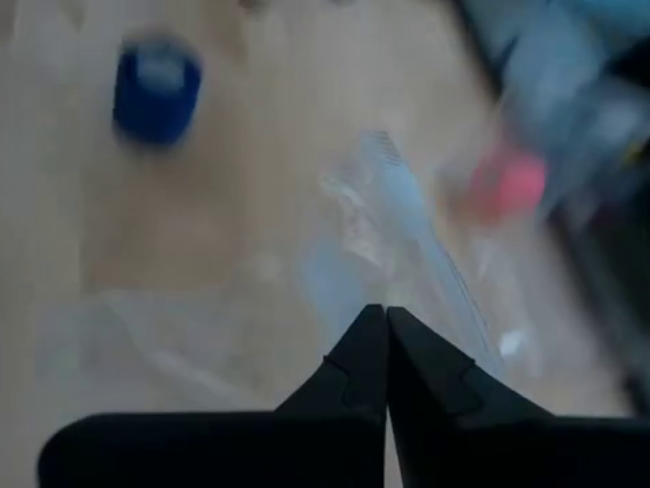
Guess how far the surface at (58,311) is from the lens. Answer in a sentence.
Looking through the camera, the surface at (58,311) is about 0.244 m away.
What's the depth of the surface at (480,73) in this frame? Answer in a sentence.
The z-distance from the camera to the surface at (480,73) is 0.585 m.
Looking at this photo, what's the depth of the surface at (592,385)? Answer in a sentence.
The surface at (592,385) is at a depth of 0.410 m.
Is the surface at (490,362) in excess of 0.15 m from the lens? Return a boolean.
True
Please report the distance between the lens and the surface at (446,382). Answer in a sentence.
Looking through the camera, the surface at (446,382) is about 0.066 m away.
